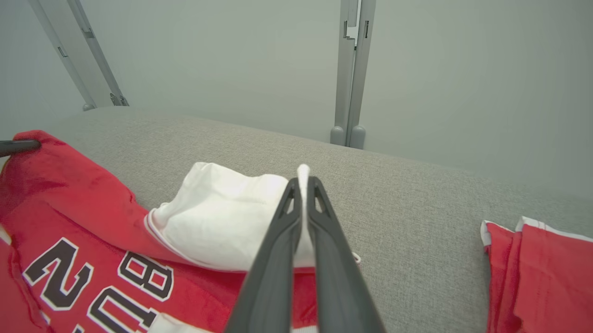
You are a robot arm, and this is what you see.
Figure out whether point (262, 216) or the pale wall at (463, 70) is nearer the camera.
point (262, 216)

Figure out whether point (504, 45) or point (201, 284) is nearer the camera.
point (201, 284)

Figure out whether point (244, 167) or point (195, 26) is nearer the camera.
point (244, 167)

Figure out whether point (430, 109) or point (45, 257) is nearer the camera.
point (45, 257)

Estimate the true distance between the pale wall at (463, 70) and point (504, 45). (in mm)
75

